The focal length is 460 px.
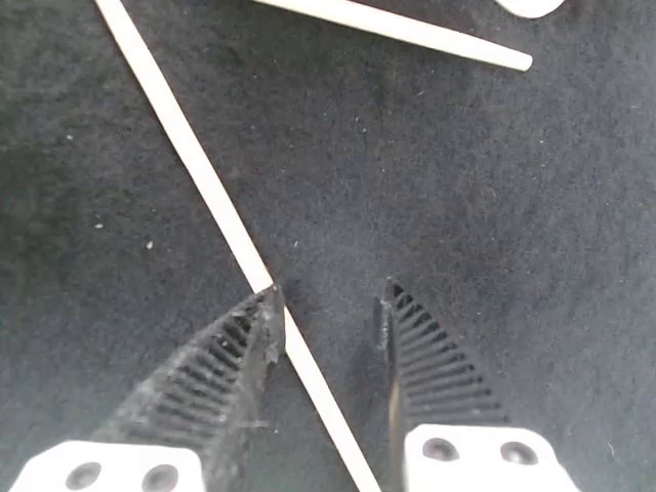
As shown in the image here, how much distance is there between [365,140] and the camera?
0.137 metres

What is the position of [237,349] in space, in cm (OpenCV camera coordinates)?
(-1.9, 2.4, 10.4)

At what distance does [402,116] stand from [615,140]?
0.278 ft

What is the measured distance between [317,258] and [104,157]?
0.061m

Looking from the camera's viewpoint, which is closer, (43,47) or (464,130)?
(43,47)

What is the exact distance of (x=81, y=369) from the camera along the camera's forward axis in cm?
11.5

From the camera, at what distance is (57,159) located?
112 millimetres

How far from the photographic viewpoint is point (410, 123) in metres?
0.142

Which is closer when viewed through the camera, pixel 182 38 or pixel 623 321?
pixel 182 38

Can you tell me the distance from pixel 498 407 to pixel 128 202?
9.6cm

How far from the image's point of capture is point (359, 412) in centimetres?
13.9

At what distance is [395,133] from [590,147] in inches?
2.98

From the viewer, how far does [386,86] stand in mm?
139

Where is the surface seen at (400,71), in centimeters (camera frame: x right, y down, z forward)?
(2.3, -5.0, 14.0)

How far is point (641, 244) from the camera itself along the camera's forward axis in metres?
0.172

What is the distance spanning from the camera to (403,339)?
10.4 centimetres

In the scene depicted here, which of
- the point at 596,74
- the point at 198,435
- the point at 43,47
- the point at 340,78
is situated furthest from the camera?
the point at 596,74

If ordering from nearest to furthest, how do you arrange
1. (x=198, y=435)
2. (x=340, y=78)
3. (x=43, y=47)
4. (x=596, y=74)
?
(x=198, y=435) → (x=43, y=47) → (x=340, y=78) → (x=596, y=74)

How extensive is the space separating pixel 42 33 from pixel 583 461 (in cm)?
21.5

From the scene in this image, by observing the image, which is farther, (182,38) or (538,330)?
(538,330)

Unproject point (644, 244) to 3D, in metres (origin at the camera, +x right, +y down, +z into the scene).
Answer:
(0.119, 0.002, 0.173)

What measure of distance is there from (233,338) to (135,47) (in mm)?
76

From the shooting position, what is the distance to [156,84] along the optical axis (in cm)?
11.8
